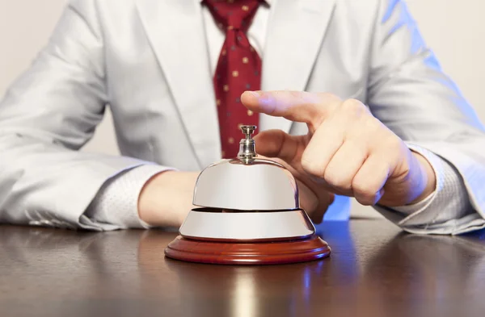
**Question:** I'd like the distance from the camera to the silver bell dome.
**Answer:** The distance from the camera to the silver bell dome comes out to 63.3 cm.

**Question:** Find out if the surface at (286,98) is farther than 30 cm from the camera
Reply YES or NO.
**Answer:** YES

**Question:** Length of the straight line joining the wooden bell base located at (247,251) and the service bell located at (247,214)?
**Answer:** The distance separating the wooden bell base located at (247,251) and the service bell located at (247,214) is roughly 2.6 cm.

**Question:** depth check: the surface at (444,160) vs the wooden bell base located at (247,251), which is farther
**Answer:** Measured from the camera, the farther of the surface at (444,160) and the wooden bell base located at (247,251) is the surface at (444,160).

